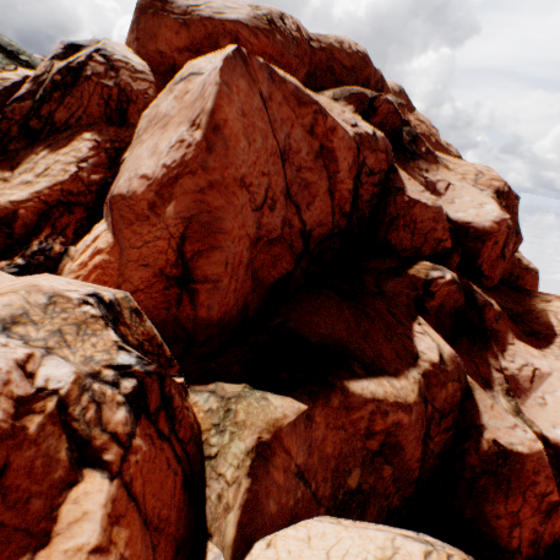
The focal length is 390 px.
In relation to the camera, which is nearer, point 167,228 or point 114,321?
point 114,321

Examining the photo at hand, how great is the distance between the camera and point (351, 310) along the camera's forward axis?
64.1 ft

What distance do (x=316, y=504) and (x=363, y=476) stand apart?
11.3ft

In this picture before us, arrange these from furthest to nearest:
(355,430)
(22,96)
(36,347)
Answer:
(22,96) → (355,430) → (36,347)

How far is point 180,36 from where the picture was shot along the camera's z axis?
91.0ft

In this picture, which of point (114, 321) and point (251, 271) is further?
point (251, 271)

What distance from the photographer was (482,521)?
17.6 meters

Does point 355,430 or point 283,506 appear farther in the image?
point 355,430

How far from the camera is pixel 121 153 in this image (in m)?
24.3

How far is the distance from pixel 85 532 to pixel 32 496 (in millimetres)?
959

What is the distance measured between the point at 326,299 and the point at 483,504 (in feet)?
41.2

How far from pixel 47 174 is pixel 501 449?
2819cm

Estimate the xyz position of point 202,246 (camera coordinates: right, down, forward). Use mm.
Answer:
(-2866, -1191, 15097)

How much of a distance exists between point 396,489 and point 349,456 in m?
4.71

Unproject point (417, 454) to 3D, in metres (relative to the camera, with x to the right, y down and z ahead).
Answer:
(6.16, 7.81, 16.65)

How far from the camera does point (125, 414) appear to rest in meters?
7.82

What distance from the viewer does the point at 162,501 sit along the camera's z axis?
8110 millimetres

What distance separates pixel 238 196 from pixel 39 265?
11816mm

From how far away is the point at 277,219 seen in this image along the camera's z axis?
67.5ft

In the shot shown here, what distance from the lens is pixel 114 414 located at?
765 centimetres

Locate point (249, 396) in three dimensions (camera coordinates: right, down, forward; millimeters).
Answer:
(-923, 3604, 11857)

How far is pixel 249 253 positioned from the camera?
18.1 meters

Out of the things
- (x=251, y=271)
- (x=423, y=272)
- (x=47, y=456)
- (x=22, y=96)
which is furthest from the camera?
(x=22, y=96)
